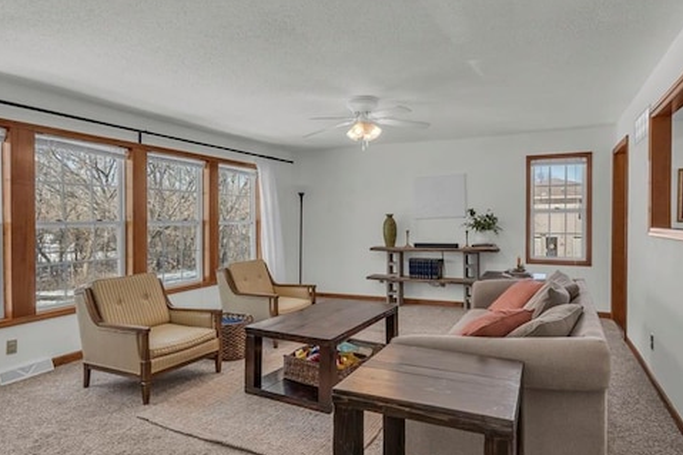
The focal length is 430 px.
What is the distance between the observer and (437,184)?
6087mm

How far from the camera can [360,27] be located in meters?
2.50

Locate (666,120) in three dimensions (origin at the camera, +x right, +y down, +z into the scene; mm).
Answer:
(2341, -769, 2909)

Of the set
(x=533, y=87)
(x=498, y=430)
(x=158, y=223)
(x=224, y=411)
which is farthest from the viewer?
(x=158, y=223)

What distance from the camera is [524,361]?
1.81 metres

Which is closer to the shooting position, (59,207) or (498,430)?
(498,430)

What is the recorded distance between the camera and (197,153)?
5385 mm

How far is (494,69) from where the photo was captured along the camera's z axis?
314cm

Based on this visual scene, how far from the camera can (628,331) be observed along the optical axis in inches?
160

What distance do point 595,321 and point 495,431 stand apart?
1.20m

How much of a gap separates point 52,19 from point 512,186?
5.05m

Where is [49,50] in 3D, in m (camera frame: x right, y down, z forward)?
(-1.91, -1.16, 2.93)

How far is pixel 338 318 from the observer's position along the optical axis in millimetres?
3372

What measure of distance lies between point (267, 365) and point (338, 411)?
2.43 meters

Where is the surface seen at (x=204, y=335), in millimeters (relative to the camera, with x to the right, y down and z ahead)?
(-1082, 865, 3527)

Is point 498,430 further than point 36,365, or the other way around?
point 36,365

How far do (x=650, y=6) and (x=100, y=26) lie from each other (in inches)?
121

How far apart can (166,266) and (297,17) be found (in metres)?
3.65

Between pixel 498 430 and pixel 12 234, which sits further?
pixel 12 234

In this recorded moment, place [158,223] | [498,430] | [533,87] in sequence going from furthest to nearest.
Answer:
[158,223] → [533,87] → [498,430]

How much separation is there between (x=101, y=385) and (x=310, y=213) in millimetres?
4178

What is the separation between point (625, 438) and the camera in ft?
7.73

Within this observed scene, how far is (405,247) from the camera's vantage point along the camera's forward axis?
19.8 ft
